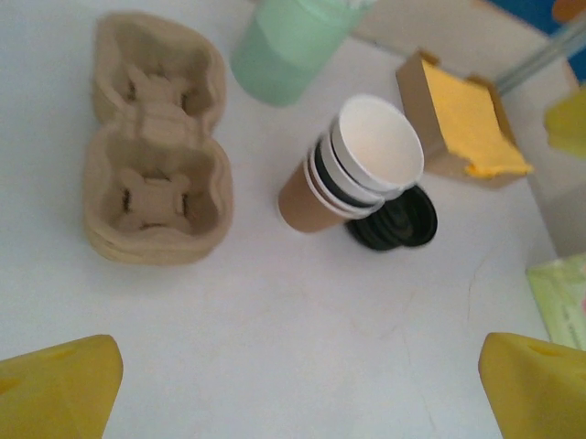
Query: is the cup carrier further away than 100 mm from cam
True or false?
Result: True
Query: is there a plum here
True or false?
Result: False
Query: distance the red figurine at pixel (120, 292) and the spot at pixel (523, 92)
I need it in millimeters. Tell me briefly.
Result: I can't find the red figurine in this picture.
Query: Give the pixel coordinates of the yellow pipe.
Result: The camera can't see the yellow pipe from here.
